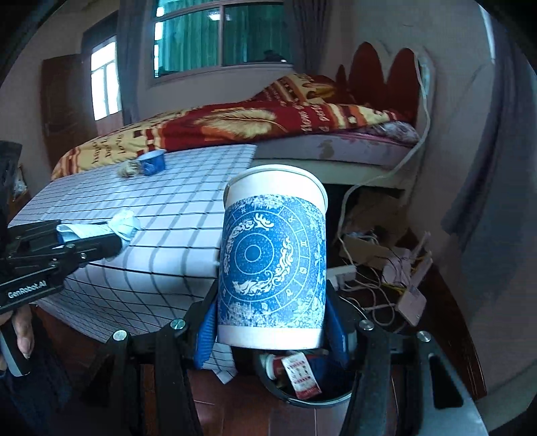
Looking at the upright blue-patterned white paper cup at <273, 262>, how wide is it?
About 5.1 centimetres.
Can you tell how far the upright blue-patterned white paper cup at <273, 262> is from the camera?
8.3 centimetres, roughly.
